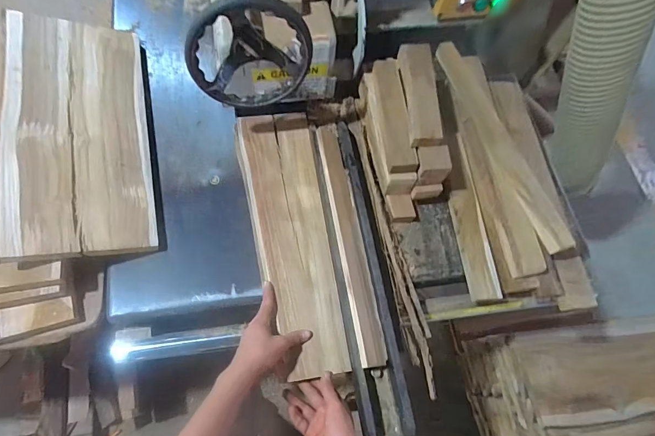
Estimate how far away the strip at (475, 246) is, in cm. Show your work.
Endpoints: (460, 189), (488, 303)
Actual size ~ 22.2 cm
Size in the image = sqrt((488 - 460)**2 + (303 - 189)**2) = 117 px
Focal length ~ 370 px
Depth = focal length * actual size / size in the image = 370 * 22.2 / 117 = 70.2 cm
